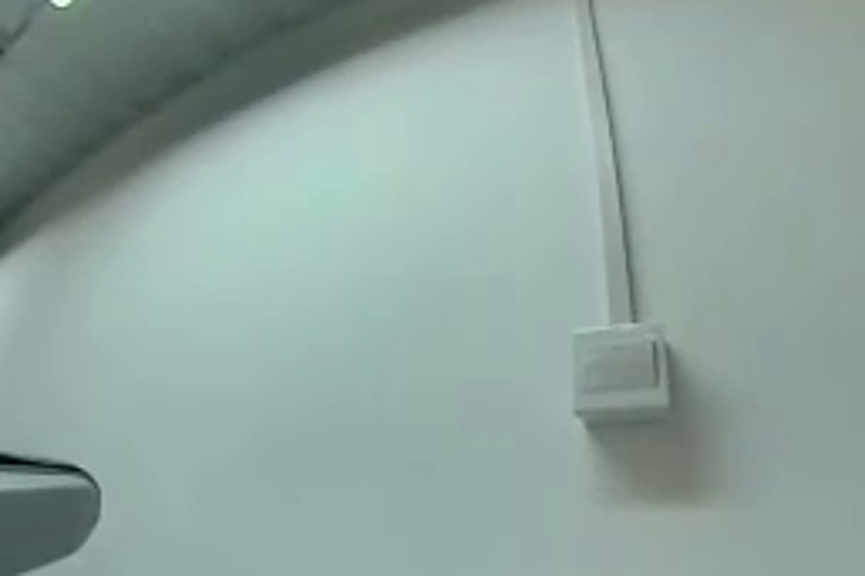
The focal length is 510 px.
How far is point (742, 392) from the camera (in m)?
0.401
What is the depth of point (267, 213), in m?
0.879
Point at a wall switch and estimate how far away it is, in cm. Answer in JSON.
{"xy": [620, 368], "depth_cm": 42.3}
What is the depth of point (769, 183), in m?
0.467
